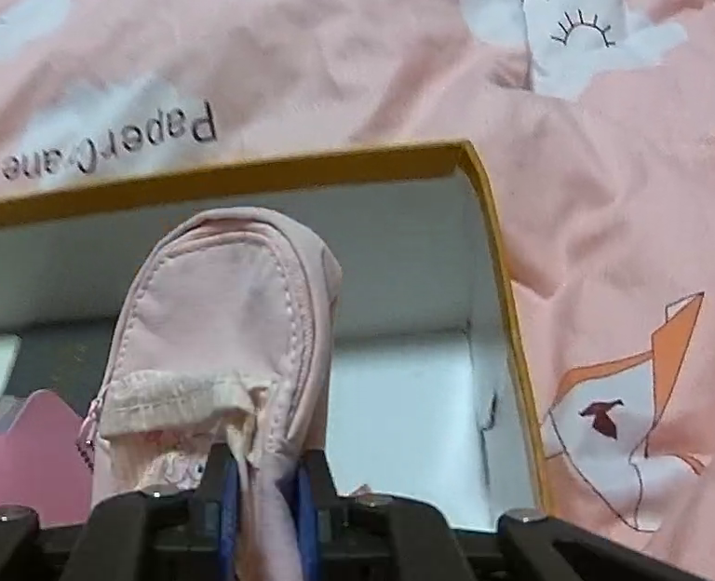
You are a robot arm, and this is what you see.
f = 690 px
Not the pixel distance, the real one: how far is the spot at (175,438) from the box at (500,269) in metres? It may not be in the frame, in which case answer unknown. 0.124 m
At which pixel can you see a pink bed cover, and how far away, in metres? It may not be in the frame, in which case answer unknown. (654,46), 0.453 m
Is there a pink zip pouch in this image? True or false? true
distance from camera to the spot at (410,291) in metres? 0.323 m
